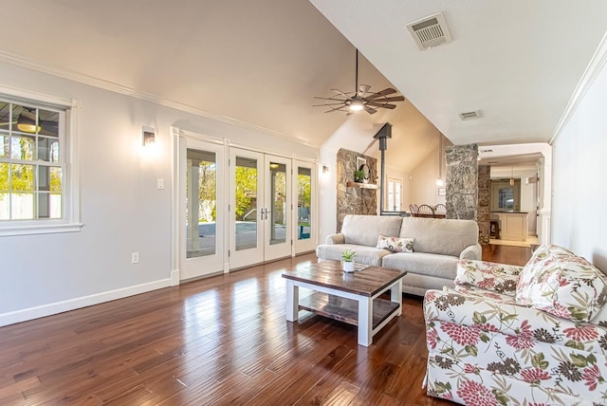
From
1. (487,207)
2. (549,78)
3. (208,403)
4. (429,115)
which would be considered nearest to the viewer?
(208,403)

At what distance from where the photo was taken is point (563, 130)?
14.5 feet

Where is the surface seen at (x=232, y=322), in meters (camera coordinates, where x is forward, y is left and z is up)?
(2.88, 0.68, -1.15)

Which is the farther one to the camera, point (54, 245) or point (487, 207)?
point (487, 207)

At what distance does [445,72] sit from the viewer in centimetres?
290

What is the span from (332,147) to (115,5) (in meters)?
4.92

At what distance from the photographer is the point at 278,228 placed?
234 inches

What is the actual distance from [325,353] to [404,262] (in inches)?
69.2

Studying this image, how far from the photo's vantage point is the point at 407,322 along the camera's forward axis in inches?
116

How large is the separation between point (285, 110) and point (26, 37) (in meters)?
3.40

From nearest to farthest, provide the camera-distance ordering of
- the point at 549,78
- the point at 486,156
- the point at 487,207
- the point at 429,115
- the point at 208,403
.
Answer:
the point at 208,403 < the point at 549,78 < the point at 429,115 < the point at 486,156 < the point at 487,207

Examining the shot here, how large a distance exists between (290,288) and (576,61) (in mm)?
3207

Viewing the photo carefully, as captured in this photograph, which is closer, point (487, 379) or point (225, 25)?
point (487, 379)

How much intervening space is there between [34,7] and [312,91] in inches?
141

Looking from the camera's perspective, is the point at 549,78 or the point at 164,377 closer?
the point at 164,377

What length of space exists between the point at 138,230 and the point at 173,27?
2.39 m

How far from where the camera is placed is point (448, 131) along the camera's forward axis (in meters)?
5.41

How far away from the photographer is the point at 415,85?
3.27 meters

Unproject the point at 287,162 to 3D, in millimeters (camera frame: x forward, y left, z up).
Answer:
(6066, 317, 816)

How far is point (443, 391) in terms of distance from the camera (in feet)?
5.81

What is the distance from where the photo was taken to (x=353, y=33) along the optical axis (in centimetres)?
227

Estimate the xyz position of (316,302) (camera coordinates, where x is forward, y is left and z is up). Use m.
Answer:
(3.01, -0.13, -1.00)

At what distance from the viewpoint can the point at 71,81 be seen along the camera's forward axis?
3191 millimetres
